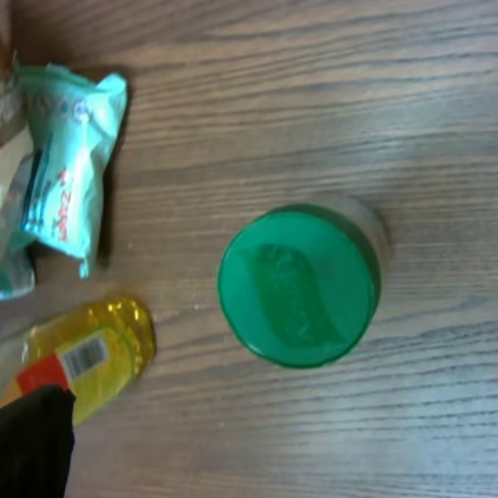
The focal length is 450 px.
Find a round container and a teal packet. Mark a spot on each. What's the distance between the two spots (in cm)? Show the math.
Round container: pixel (302, 271), depth ≈ 17.6 cm
Teal packet: pixel (75, 105), depth ≈ 25.4 cm
Gap in the image plane ≈ 15.8 cm
Depth gap = 25.4 - 17.6 = 7.8 cm
Straight-line distance = sqrt(gap in the image plane^2 + depth gap^2) = sqrt(15.8^2 + 7.8^2) = 17.6 cm
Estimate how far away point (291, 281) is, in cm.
17.8
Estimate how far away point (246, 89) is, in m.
0.253
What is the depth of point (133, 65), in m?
0.268
